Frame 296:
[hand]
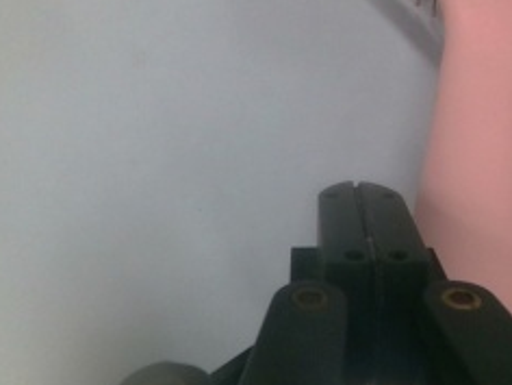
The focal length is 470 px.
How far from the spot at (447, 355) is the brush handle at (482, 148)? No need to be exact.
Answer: 4 cm
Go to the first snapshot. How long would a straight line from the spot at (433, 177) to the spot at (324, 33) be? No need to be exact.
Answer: 7 cm
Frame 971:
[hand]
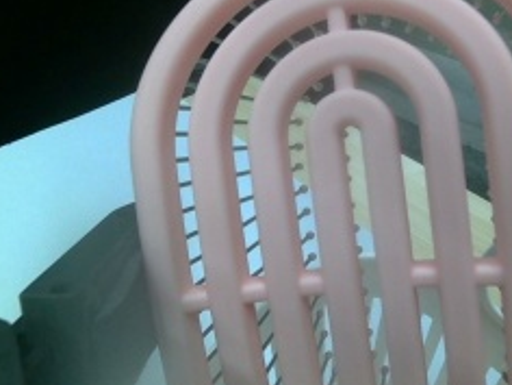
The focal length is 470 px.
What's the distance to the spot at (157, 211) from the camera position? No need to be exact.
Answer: 7 cm
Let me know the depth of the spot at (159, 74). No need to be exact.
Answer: 7 cm
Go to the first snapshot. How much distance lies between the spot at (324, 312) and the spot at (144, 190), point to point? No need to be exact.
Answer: 11 cm
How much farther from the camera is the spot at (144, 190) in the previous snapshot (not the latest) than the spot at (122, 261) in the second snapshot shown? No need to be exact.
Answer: 8 cm
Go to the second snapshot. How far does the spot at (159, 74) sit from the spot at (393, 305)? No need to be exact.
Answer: 5 cm
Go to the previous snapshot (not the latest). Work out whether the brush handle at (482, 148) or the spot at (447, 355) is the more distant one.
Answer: the brush handle at (482, 148)
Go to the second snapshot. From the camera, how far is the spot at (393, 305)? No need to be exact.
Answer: 7 cm
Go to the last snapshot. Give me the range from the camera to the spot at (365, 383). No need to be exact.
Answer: 7 cm
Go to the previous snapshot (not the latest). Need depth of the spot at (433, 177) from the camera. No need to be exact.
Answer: 9 cm
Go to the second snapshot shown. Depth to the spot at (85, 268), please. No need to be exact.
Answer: 7 cm
